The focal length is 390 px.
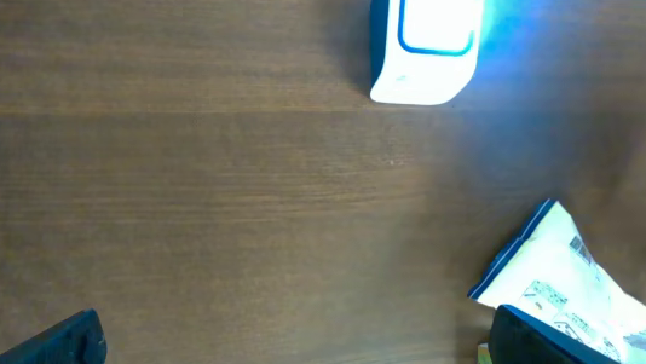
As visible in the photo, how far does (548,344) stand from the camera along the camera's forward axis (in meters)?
0.07

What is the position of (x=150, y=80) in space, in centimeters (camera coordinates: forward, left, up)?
(36.4, 16.4, 9.6)

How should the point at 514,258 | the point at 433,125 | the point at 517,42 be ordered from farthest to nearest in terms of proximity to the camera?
1. the point at 517,42
2. the point at 433,125
3. the point at 514,258

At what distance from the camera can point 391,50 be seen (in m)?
0.35

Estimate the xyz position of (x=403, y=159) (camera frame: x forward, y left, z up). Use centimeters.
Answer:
(40.9, -8.2, 2.3)

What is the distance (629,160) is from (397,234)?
303 mm

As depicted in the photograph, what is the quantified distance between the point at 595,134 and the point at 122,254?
0.52 meters

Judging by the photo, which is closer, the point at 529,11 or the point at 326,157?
the point at 326,157

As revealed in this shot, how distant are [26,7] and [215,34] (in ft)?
0.57

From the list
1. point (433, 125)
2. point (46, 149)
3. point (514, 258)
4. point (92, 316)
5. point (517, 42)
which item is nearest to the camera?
point (92, 316)

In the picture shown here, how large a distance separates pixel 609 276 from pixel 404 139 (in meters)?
0.26

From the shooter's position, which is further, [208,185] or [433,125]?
[433,125]

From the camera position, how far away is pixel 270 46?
397 mm

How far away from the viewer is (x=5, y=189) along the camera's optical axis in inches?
12.61

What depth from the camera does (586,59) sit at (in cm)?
48.4

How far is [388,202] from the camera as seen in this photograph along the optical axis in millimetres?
398

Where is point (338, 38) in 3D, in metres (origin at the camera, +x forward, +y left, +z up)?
(0.416, -0.015, 0.151)

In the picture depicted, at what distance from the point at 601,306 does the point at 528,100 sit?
0.743ft

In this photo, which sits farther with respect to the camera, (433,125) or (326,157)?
(433,125)

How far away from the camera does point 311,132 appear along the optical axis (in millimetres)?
392

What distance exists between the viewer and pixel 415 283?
0.39 meters

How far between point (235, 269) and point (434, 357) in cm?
21.0

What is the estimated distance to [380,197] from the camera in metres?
0.40
